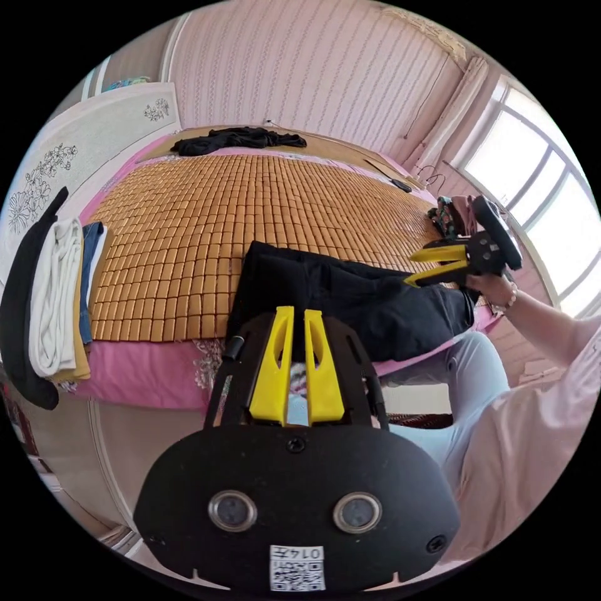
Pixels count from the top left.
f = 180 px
- What's the distance from my viewpoint to the surface at (216, 254)?
1) 13 in
2) 21 in
- 1
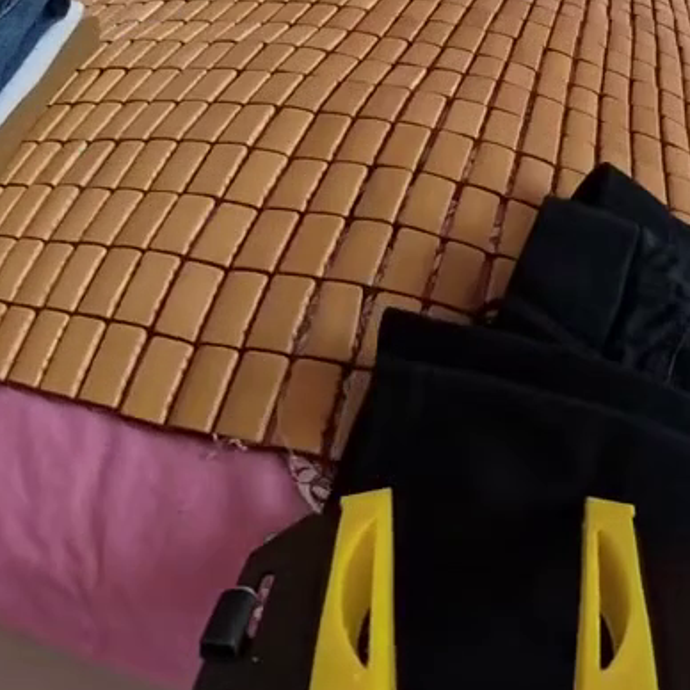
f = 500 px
- What's the distance from my viewpoint to the surface at (120, 304)?
1) 10 in
2) 5 in
3) 20 in
- 1
